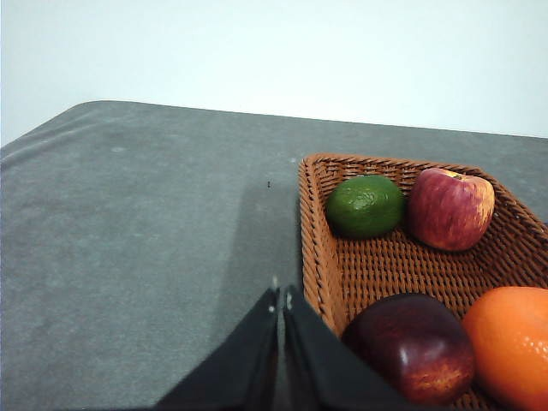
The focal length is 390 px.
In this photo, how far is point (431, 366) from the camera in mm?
187

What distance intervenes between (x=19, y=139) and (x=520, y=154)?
0.761m

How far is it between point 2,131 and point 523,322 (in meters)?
0.878

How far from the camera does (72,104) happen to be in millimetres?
719

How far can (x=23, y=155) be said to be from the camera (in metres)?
0.487

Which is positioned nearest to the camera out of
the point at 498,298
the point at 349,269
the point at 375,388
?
the point at 375,388

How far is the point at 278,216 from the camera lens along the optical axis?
0.413 meters

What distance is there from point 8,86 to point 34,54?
0.283 feet

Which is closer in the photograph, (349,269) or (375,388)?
(375,388)

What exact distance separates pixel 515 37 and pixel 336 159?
478 mm

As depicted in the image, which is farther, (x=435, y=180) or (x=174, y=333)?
(x=435, y=180)

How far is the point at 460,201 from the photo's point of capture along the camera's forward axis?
32.5 cm

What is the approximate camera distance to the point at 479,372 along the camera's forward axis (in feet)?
0.706

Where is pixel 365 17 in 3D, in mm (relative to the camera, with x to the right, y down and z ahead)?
(132, -308, 643)

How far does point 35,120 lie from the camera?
28.87 inches

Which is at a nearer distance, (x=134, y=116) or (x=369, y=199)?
(x=369, y=199)

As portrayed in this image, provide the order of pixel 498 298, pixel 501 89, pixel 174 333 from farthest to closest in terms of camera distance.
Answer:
pixel 501 89 > pixel 174 333 > pixel 498 298

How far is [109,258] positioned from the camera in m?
0.330

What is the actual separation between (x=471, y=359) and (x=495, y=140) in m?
0.614

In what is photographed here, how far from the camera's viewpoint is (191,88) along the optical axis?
0.702 meters

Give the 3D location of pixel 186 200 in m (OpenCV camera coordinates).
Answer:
(-0.108, -0.004, 0.426)

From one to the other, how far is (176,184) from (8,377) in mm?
264

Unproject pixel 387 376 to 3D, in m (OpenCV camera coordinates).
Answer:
(0.050, 0.083, 0.190)
